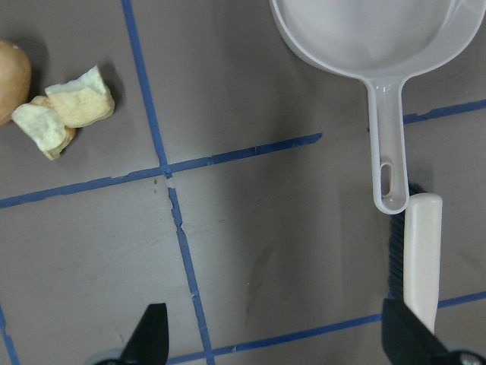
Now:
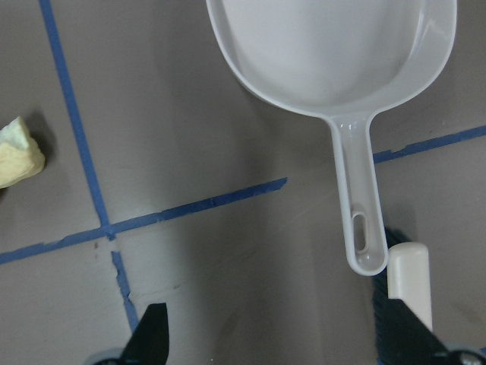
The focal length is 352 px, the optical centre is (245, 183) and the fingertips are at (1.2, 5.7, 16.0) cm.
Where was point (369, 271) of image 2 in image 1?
[391, 210]
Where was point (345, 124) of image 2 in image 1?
[380, 86]
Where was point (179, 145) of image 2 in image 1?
[229, 98]
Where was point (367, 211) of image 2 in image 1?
[393, 162]
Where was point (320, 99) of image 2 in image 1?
[358, 63]
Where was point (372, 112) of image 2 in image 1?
[405, 77]
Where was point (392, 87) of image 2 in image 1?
[424, 55]
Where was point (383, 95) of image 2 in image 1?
[415, 62]
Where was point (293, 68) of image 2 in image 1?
[335, 34]
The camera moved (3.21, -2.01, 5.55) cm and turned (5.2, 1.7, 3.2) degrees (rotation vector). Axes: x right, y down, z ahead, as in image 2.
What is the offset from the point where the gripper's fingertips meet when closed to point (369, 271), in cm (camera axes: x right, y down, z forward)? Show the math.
Match in image 1: (391, 210)
Lens distortion: small
With the camera's turn undone = (391, 210) rotated by (-5.2, -1.7, -3.2) degrees = (382, 234)
Parallax in y = 234 - 271 = -37 px
Pixels from centre = 234 - 183 = 51 px
Depth = (focal length * move down - pixels from centre * move ahead) / parallax = (352 * (-2.01) - 51 * 5.55) / (-37) = (-707.52 - 283.05) / (-37) = -990.57 / (-37) = 26.8 cm
Right of the camera = (x - centre x) * depth / focal length = (369 - 245) * 26.8 / 352 = 9.4 cm
Down from the camera = (y - centre y) * depth / focal length = (271 - 183) * 26.8 / 352 = 6.7 cm
Offset = (right, down, depth) - fingertips = (9.4, 6.7, 26.8) - (1.2, 5.7, 16.0) = (8.2, 1.0, 10.8) cm
If I closed now, would that point be between the fingertips? no
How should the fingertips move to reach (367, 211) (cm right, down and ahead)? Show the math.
Match in image 1: (393, 162)
Lens distortion: small
With the camera's turn undone = (393, 162) rotated by (-5.2, -1.7, -3.2) degrees = (380, 186)
Parallax in y = 186 - 211 = -25 px
Pixels from centre = 186 - 183 = 3 px
Depth = (focal length * move down - pixels from centre * move ahead) / parallax = (352 * (-2.01) - 3 * 5.55) / (-25) = (-707.52 - 16.65) / (-25) = -724.17 / (-25) = 29.0 cm
Right of the camera = (x - centre x) * depth / focal length = (367 - 245) * 29.0 / 352 = 10.1 cm
Down from the camera = (y - centre y) * depth / focal length = (211 - 183) * 29.0 / 352 = 2.3 cm
Offset = (right, down, depth) - fingertips = (10.1, 2.3, 29.0) - (1.2, 5.7, 16.0) = (8.9, -3.4, 13.0) cm
If I closed now, would that point be between the fingertips? no
